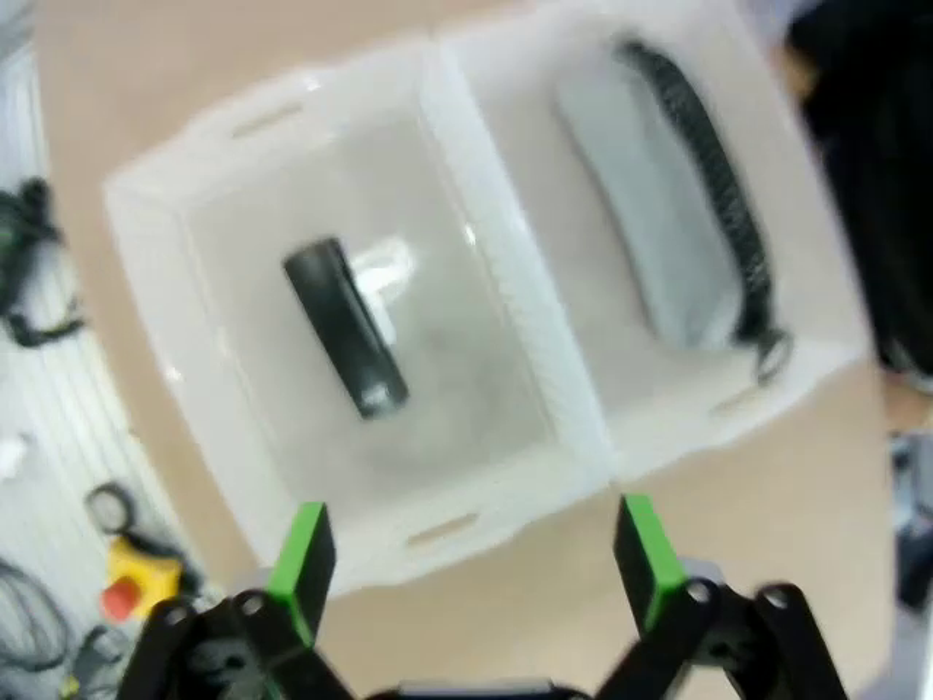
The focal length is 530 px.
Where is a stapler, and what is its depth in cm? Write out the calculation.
Pixel: (346, 330)
Edge pixels: (306, 245), (390, 411)
Apparent span = sqrt((390 - 306)^2 + (411 - 245)^2) = 186 px
True span: about 11.2 cm
Distance = focal length * true span / apparent span = 530 * 11.2 / 186 = 31.9 cm
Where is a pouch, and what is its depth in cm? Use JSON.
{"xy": [659, 204], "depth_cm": 30.2}
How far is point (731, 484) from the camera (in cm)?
38.2
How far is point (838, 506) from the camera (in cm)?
39.6
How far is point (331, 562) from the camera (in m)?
0.13
